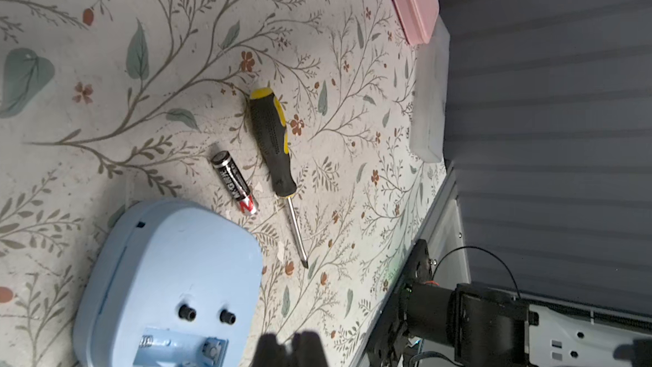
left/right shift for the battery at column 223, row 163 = left: 3.9 cm
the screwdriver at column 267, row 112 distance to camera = 26.4 cm
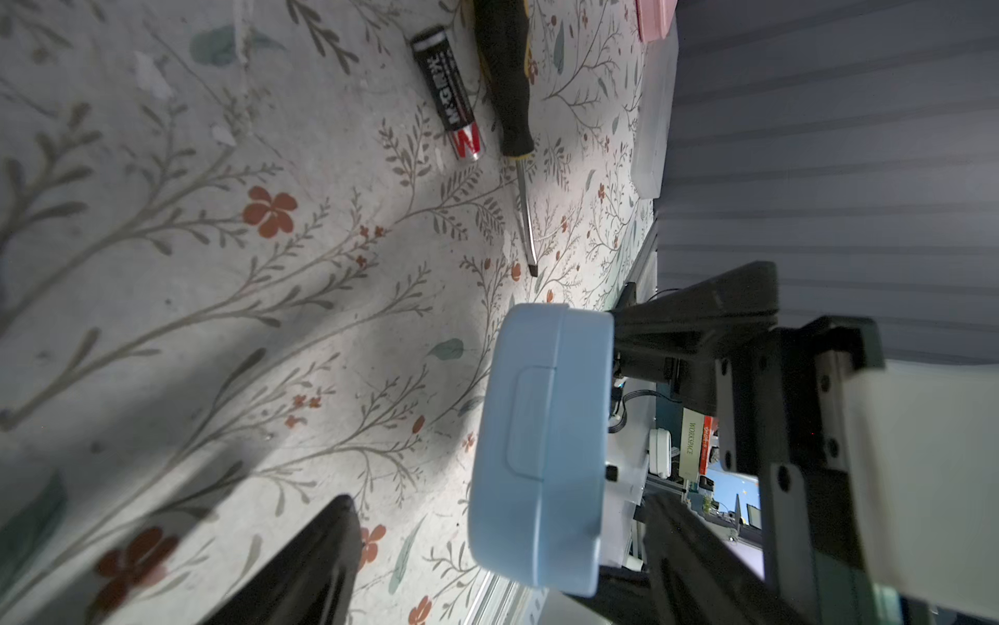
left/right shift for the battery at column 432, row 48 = left: 2.5 cm
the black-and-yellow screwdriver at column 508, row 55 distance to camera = 15.9 cm
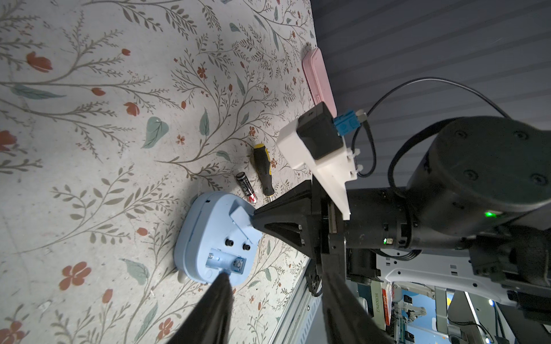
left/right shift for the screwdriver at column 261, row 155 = left: 2.0 cm
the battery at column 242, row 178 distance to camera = 26.9 cm
